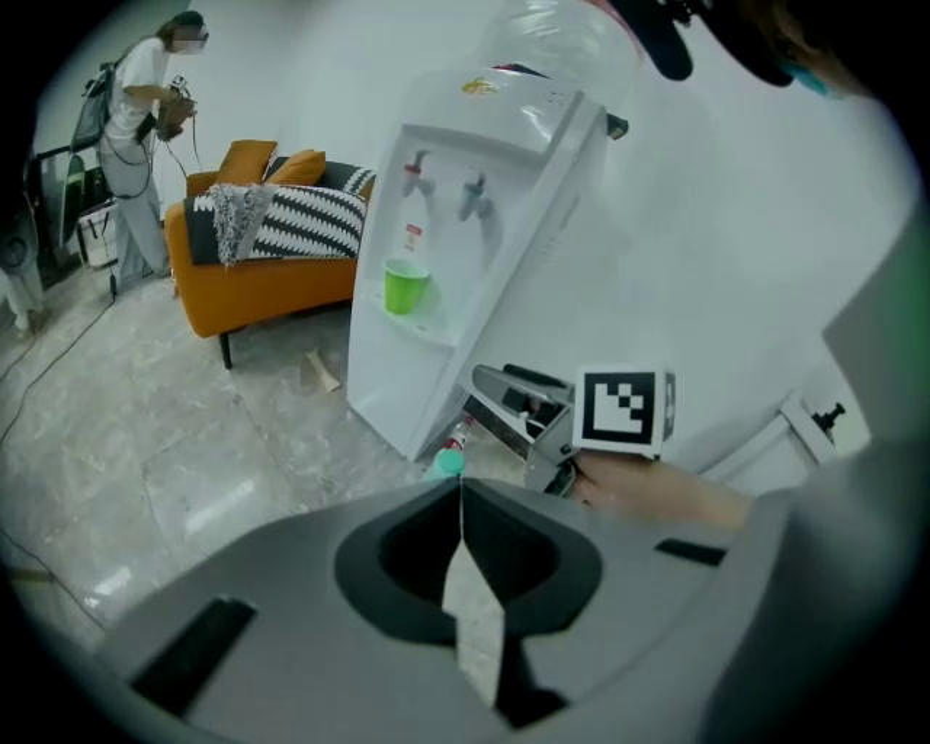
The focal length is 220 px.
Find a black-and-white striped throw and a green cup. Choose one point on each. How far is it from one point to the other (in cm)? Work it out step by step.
Black-and-white striped throw: at (308, 218), depth: about 47.5 cm
Green cup: at (409, 288), depth: about 32.7 cm
Gap across the image: about 47.3 cm
Depth gap = 47.5 - 32.7 = 14.8 cm
Straight-line distance = sqrt(gap across the image^2 + depth gap^2) = sqrt(47.3^2 + 14.8^2) = 49.6 cm
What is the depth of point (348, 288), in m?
0.79
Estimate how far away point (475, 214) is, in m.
0.28
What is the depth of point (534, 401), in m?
0.20
